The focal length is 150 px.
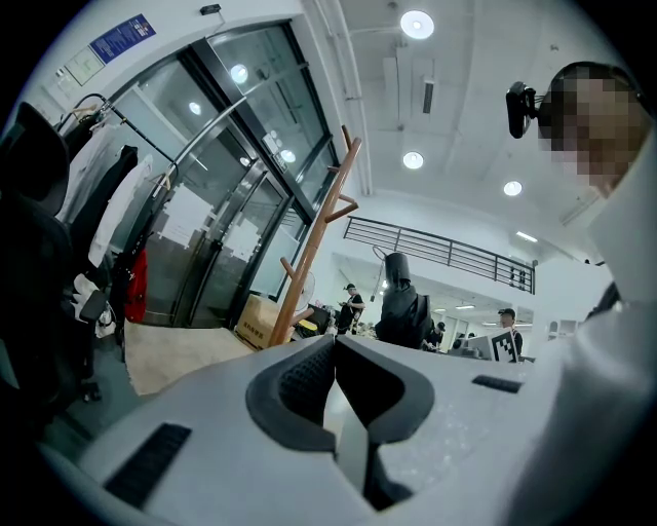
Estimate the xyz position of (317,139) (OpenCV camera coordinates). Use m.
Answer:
(-0.258, -2.602, 2.769)

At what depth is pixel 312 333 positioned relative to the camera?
2378 millimetres

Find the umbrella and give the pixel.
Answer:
(402, 307)

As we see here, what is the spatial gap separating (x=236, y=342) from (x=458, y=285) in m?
4.59

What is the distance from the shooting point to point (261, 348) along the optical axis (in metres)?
1.75

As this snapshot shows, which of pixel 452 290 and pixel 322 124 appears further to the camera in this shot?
pixel 452 290

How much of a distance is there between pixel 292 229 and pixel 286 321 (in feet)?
9.29

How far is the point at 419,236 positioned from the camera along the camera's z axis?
374.8 centimetres

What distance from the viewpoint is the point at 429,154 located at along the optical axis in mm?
3171

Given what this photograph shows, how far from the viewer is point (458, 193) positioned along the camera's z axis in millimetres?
3674

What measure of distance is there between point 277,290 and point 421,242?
3.64 metres

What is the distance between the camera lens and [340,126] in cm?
265.3

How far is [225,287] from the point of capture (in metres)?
1.86

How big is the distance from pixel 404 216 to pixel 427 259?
4.521ft

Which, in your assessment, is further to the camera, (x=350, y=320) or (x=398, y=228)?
(x=398, y=228)

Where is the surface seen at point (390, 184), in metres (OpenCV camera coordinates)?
(1.975, -2.537, 4.557)

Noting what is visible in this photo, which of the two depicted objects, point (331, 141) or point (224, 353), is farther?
point (331, 141)

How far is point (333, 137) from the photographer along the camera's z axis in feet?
9.67
